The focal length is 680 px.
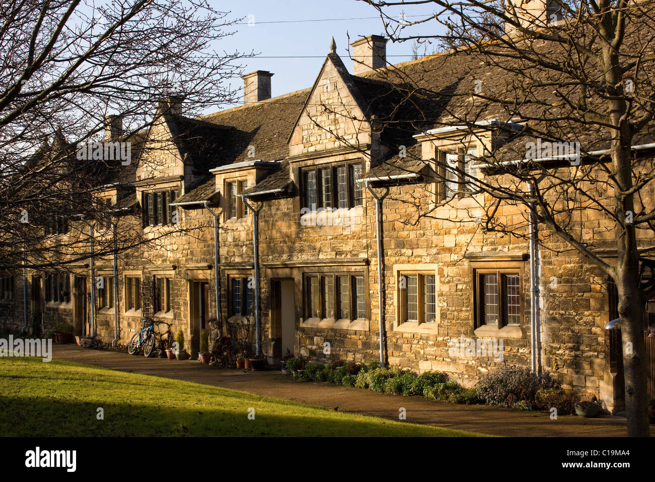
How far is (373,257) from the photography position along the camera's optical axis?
56.6 feet

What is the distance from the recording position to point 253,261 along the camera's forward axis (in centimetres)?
2089

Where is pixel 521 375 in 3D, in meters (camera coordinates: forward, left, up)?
(13.80, -3.94, -2.73)

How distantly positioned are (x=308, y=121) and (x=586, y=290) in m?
9.14

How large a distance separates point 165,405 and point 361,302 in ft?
26.2

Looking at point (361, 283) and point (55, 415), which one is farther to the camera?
point (361, 283)

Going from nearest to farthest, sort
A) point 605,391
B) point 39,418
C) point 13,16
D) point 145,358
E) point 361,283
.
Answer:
point 13,16 < point 39,418 < point 605,391 < point 361,283 < point 145,358

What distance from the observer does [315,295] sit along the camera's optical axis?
19219 millimetres

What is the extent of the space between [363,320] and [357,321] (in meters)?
0.22

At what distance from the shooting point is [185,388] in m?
13.7

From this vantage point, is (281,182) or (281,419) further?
(281,182)

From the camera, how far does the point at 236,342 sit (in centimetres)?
2153

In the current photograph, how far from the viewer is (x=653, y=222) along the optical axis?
32.1 ft

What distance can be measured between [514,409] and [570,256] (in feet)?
10.6

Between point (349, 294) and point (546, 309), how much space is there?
5631 mm

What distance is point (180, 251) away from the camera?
23922 mm

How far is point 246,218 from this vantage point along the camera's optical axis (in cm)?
2128

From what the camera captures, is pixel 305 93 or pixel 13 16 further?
pixel 305 93

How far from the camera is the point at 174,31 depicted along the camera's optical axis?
8484 mm

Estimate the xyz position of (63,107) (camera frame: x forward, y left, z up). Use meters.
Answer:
(8.53, 3.32, 1.67)

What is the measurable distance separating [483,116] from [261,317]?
914 centimetres

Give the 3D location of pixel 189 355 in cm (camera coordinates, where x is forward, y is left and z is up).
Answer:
(2334, 475, -394)

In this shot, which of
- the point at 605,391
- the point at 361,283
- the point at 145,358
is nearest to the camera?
the point at 605,391
